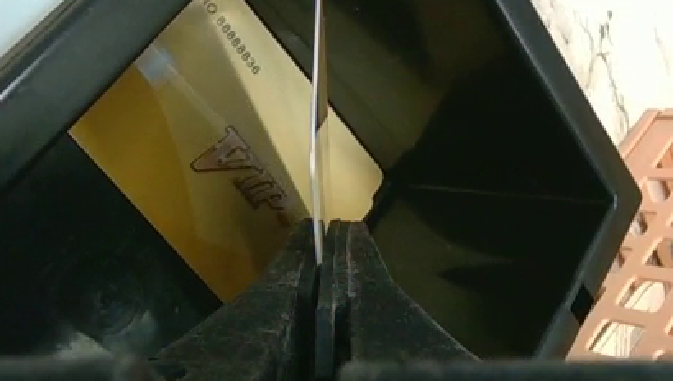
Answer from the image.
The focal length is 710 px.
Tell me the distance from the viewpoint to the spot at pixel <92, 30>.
0.091 m
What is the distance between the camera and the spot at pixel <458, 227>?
0.191 m
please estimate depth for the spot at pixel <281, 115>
0.195 m
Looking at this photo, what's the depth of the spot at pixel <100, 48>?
0.091 m
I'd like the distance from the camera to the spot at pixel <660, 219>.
0.259 m
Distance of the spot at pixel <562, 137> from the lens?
0.160 m
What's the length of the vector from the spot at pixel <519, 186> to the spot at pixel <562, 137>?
0.025 m
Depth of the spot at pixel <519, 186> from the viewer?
0.181 m
